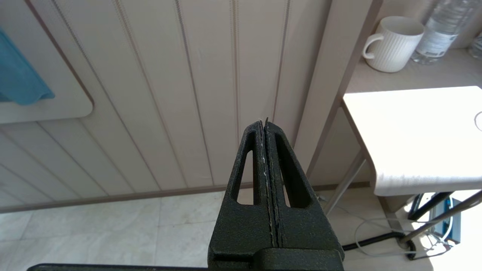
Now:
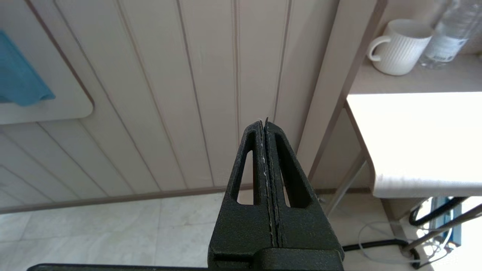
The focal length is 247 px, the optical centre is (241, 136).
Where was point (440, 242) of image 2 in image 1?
[439, 237]
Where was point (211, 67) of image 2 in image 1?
[208, 66]
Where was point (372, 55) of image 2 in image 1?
[366, 53]
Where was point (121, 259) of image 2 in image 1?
[121, 257]
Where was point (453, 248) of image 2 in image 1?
[453, 246]
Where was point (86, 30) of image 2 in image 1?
[85, 30]
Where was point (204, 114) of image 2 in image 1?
[202, 113]
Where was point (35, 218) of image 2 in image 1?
[36, 218]
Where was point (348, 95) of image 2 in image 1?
[345, 94]
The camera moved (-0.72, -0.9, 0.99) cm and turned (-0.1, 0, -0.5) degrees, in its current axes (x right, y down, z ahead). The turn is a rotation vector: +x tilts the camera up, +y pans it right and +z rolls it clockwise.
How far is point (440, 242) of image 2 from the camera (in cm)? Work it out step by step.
Same point in image 1: (439, 237)
Lens distortion: small
Corrected for the turn = (439, 237) rotated by (0.1, 0, 0.5) degrees = (438, 238)
Shift in y = 238 - 242 = -4 px, too small to triangulate
Estimated depth ≈ 105.3 cm
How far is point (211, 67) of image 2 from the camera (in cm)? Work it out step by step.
Same point in image 1: (208, 66)
Lens distortion: small
Corrected for the turn = (208, 66) rotated by (0.1, 0, 0.5) degrees = (209, 65)
Shift in x = 209 - 211 = -2 px, too small to triangulate
Estimated depth ≈ 67.5 cm
